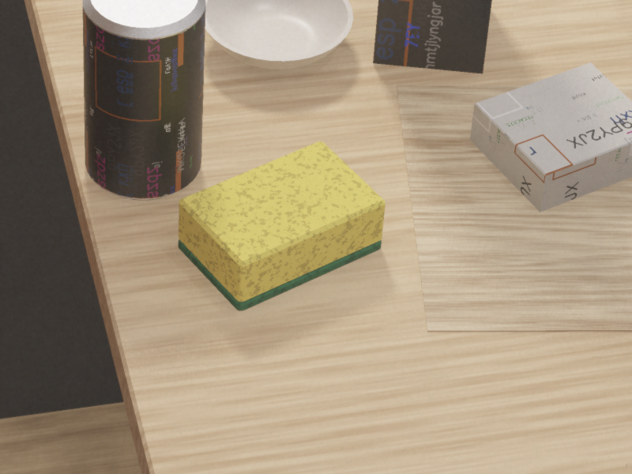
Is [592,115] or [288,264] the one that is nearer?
[288,264]

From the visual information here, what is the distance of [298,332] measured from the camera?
4.245 feet

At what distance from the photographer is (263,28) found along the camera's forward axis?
148.1 centimetres

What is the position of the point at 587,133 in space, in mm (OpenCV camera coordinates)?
(154, -59, 1382)

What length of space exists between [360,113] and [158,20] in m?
0.186

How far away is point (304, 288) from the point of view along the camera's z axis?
1319 mm

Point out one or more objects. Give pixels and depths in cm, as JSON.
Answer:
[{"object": "can", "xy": [143, 95], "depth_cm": 130.9}, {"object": "bowl", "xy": [278, 29], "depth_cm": 148.0}]

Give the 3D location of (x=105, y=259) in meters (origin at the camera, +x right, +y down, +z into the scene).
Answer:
(-0.115, 0.012, 1.328)

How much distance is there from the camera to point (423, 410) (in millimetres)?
1257

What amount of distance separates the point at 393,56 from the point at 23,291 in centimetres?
70.9

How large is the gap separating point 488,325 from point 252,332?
12.7 centimetres

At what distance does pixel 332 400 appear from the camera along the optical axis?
1259 mm

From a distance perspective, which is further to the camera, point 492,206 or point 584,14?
point 584,14

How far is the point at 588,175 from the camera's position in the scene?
54.18 inches

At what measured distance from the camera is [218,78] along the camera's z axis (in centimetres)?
144.9

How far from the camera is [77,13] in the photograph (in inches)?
58.60

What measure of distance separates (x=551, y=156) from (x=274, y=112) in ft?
0.561
